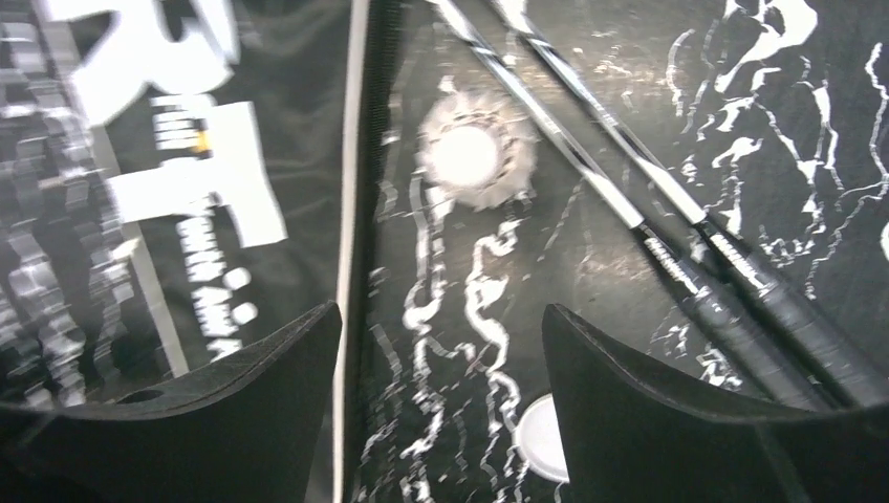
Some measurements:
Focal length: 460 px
the white shuttlecock vs the round lid near (535, 437) closer to fingers ... The white shuttlecock
the long black tube near (705, 301) along-axis offset from the fingertips ... 5 cm
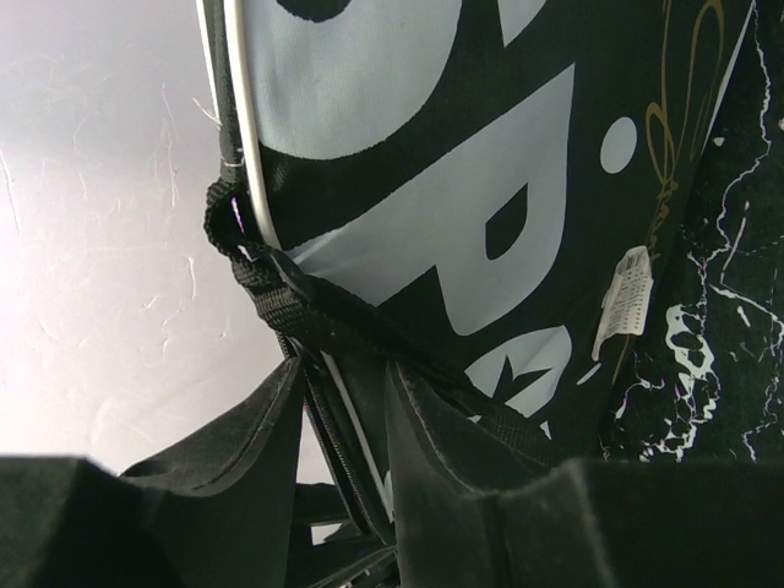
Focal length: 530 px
the bag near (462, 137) along-axis offset from the fingertips ... 4 cm
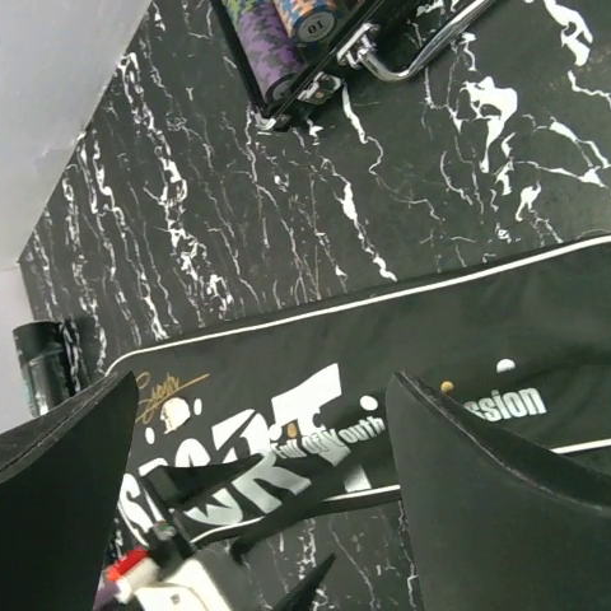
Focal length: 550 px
the bag near (574, 337) along-axis offset from the fingertips ... 10 cm
